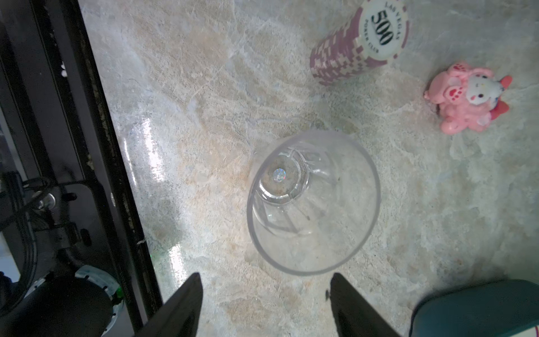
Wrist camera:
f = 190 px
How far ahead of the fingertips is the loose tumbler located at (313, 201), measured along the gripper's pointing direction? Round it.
roughly 0.11 meters
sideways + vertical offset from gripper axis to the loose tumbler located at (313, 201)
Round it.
right 0.06 meters, then down 0.03 meters
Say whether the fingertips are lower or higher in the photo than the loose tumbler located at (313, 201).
lower
